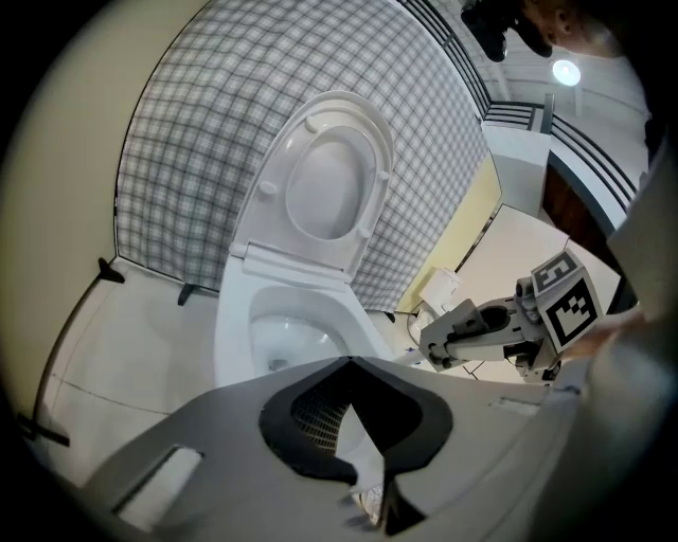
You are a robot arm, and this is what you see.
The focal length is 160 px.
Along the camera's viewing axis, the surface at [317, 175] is 41cm out.
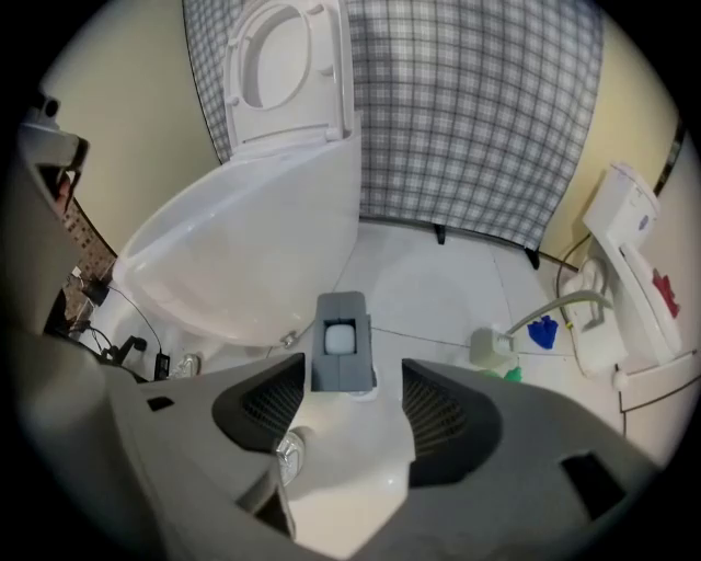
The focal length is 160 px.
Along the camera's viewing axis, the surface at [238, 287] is 22cm out.
